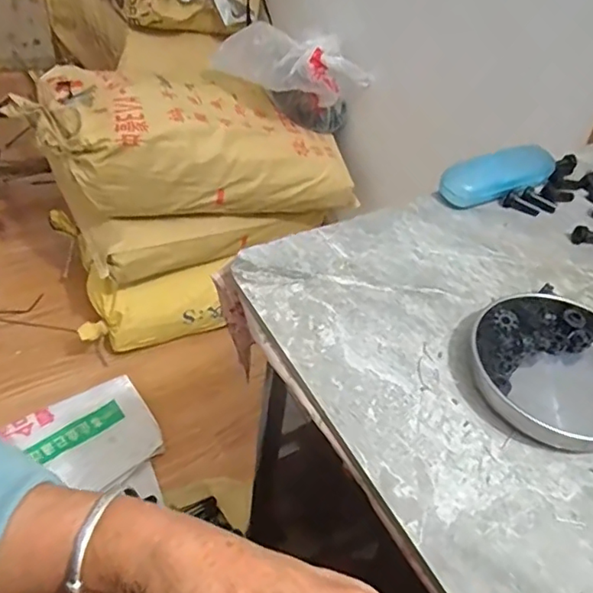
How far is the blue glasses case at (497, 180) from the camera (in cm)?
62.1
